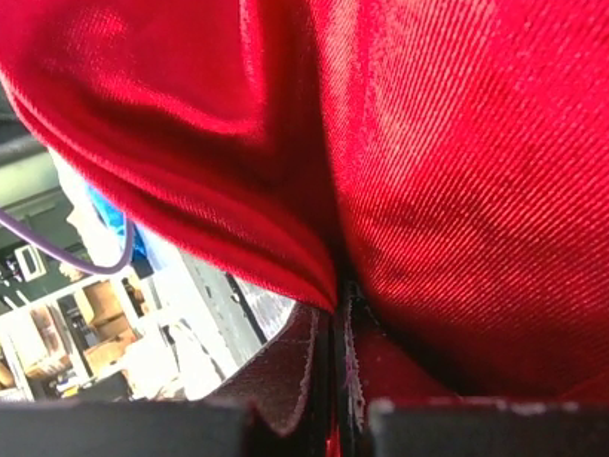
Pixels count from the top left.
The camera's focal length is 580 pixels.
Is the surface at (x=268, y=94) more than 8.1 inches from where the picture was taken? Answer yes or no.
No

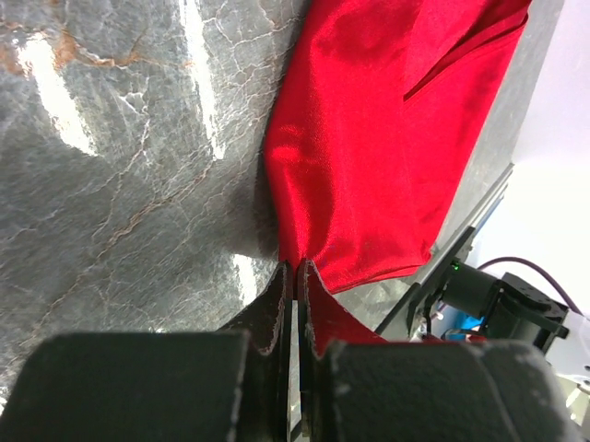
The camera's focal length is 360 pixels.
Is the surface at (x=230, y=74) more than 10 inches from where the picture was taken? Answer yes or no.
No

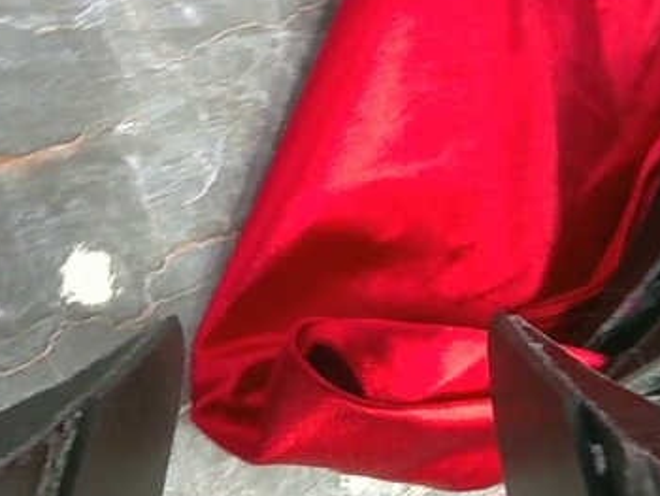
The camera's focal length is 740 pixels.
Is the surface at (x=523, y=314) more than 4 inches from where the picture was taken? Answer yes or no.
Yes

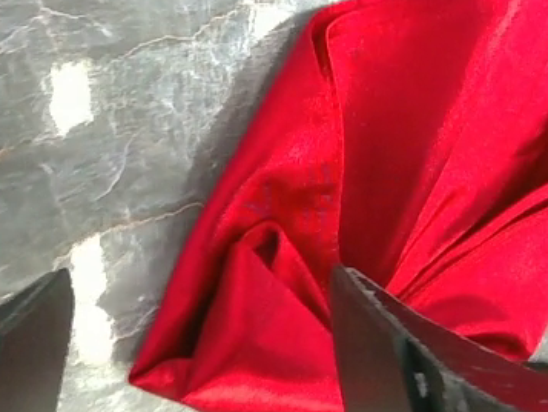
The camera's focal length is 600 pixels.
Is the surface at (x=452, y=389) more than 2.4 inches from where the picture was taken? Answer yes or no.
Yes

